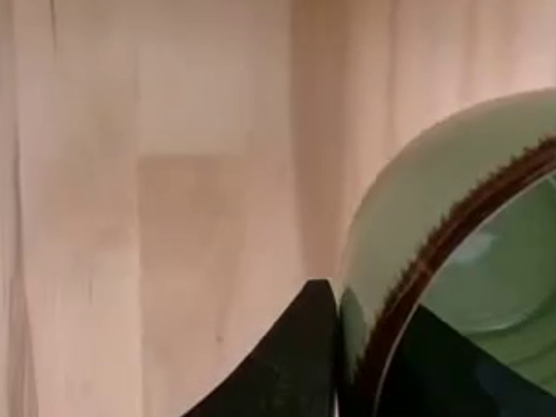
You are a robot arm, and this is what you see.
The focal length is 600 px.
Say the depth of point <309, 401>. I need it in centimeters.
Roughly 6.3 centimeters.
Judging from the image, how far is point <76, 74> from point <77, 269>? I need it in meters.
Roughly 0.080 meters.
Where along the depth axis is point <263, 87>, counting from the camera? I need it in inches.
Roughly 10.4 inches.
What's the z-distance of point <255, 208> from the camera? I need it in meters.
Roughly 0.270 meters.
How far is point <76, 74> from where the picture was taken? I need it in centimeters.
Roughly 24.1 centimeters.
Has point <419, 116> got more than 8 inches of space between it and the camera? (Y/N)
Y.
